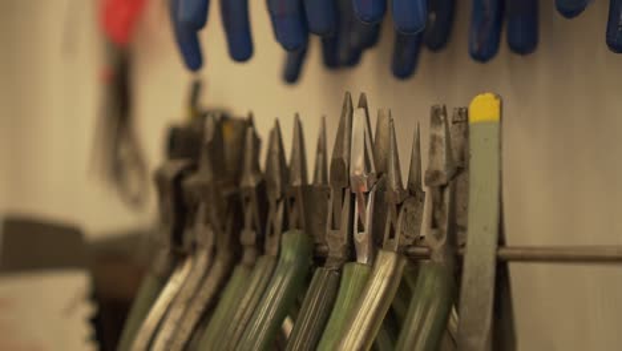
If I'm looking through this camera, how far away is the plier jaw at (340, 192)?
37.5cm

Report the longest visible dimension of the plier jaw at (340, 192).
5.8cm

